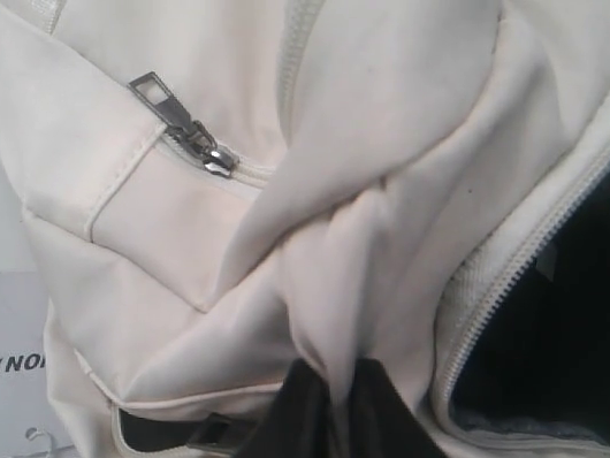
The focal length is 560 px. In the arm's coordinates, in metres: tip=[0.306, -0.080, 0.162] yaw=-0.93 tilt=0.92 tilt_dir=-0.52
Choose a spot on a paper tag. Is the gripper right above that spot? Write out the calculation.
Paper tag: pixel (8, 381)
Where the gripper would land: (146, 354)
Gap right in the image ~ -0.006 m
Gap up in the image ~ -0.020 m
Image right, in the arm's axes = (cos(yaw), sin(yaw)) = (cos(-0.93), sin(-0.93)) = (0.598, -0.802)
Image up, in the arm's axes = (-sin(yaw), cos(yaw)) = (0.802, 0.598)
Move = gap right * image right + gap up * image up = -0.006 * (0.598, -0.802) + (-0.020) * (0.802, 0.598) = (-0.020, -0.007) m
Target = tip + move = (0.306, -0.080) + (-0.020, -0.007) = (0.286, -0.087) m
Length of the move = sqrt((-0.020)**2 + (-0.007)**2) = 0.021 m
Lined up (within 0.02 m)? 0.021 >= 0.02, so no
